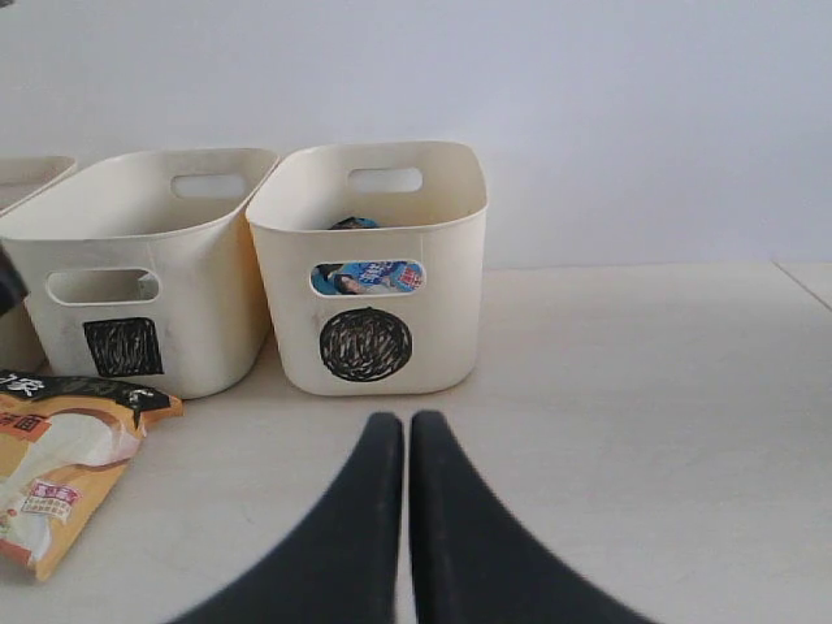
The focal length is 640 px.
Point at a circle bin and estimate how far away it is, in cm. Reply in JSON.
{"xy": [429, 325], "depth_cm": 47.2}
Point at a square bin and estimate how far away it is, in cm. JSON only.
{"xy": [196, 338], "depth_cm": 48.5}
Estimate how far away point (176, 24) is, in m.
0.60
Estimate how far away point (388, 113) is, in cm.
63.1
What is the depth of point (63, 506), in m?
0.39
